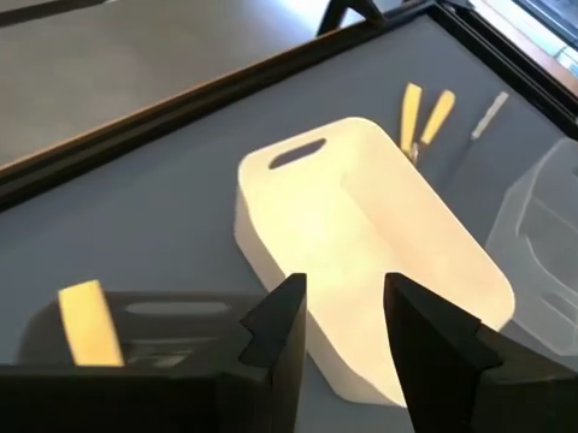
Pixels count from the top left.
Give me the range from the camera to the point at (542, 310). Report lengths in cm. About 33.3 centimetres
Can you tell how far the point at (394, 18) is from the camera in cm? About 54.4 centimetres
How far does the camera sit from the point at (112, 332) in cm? About 19.1 centimetres
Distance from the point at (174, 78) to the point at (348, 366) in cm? About 148.6 centimetres
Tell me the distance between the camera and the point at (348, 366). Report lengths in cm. About 24.2 centimetres
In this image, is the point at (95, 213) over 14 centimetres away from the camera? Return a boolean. True
